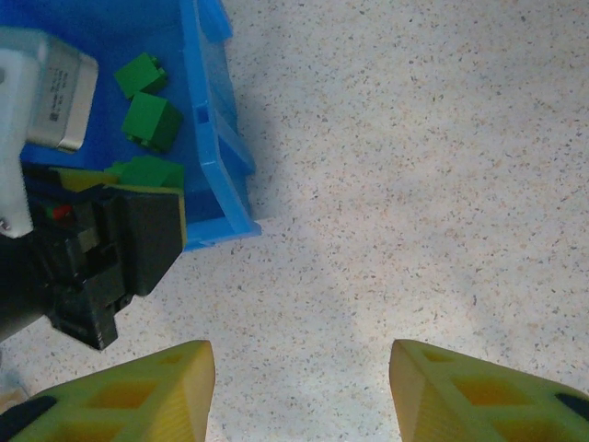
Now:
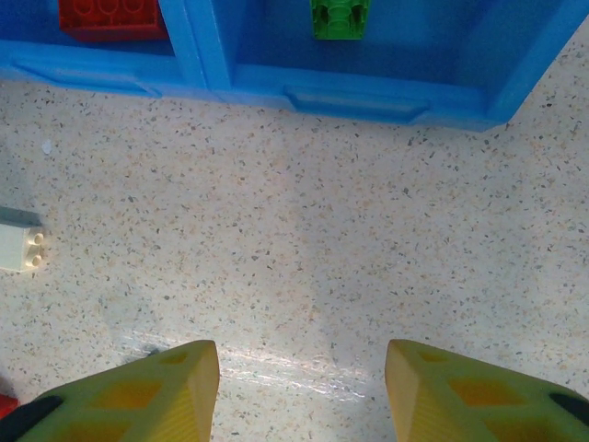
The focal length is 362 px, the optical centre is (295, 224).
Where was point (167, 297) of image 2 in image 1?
hidden
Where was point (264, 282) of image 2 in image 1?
hidden
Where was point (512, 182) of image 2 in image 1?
[311, 257]
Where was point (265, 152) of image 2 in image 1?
hidden
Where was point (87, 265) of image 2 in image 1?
hidden
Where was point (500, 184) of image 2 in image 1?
[303, 261]
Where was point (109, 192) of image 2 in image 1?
[37, 354]
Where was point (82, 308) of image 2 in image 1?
out of view
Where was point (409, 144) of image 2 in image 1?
[231, 253]
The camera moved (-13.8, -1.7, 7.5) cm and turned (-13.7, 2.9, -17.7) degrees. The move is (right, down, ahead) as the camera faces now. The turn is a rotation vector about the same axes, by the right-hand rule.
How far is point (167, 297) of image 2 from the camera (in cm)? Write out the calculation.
In image 1: hidden, so can't triangulate
Depth by eye ≈ 25.7 cm
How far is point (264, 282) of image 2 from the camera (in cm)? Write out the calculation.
In image 1: hidden, so can't triangulate
Depth by eye ≈ 24.9 cm
